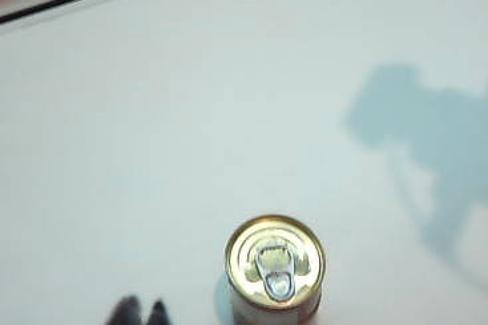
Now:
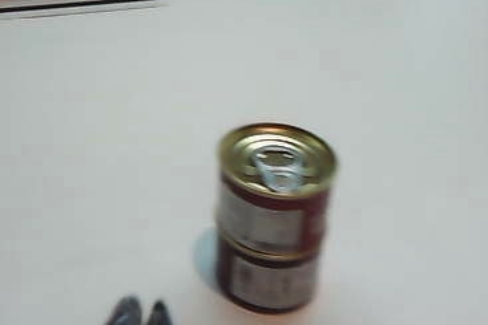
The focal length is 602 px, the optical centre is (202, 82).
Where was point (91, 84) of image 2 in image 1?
[101, 110]
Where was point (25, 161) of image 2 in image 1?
[61, 216]
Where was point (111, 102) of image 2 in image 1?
[123, 131]
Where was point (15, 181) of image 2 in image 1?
[56, 241]
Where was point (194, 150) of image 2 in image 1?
[204, 181]
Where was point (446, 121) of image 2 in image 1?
[430, 107]
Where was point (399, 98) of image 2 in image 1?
[387, 83]
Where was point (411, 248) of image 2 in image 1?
[396, 268]
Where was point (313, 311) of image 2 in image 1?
out of view
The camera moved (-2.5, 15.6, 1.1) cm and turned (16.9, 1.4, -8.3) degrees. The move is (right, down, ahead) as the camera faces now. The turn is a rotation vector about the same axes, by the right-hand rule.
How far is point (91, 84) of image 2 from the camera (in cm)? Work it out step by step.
In image 1: (101, 110)
Lens distortion: small
With the camera's turn undone = (101, 110) rotated by (-16.9, -1.4, 8.3) degrees = (63, 278)
Disparity in y = 278 - 84 = 194 px
Pixels from centre = 278 - 82 = 196 px
Depth = (focal length * move down - pixels from centre * move ahead) / disparity = (602 * 15.6 - 196 * 1.1) / 194 = (9391.2 - 215.6) / 194 = 9175.6 / 194 = 47.3 cm
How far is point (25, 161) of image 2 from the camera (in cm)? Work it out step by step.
In image 1: (61, 216)
Lens distortion: small
With the camera's turn undone = (61, 216) rotated by (-16.9, -1.4, 8.3) degrees = (-6, 396)
Disparity in y = 396 - 161 = 235 px
Pixels from centre = 396 - 82 = 314 px
Depth = (focal length * move down - pixels from centre * move ahead) / disparity = (602 * 15.6 - 314 * 1.1) / 235 = (9391.2 - 345.4) / 235 = 9045.8 / 235 = 38.5 cm
